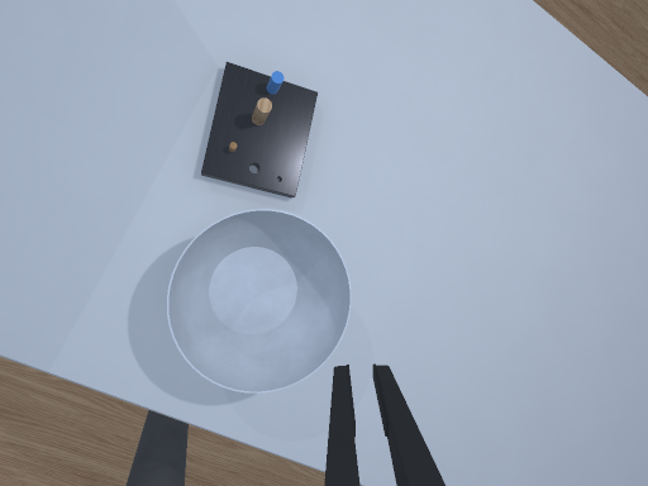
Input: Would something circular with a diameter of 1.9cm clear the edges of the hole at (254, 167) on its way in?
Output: no
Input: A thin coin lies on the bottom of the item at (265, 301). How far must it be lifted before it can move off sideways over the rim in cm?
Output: 6.7cm
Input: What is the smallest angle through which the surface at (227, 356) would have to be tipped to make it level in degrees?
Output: 62 deg
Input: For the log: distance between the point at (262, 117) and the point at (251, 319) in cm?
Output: 18.5cm
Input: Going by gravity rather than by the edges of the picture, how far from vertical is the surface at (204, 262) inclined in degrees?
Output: 33 deg
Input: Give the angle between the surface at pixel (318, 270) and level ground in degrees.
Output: 62 deg
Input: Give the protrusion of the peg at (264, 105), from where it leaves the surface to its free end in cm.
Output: 4.0cm
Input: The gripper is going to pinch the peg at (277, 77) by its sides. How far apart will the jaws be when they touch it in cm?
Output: 1.1cm
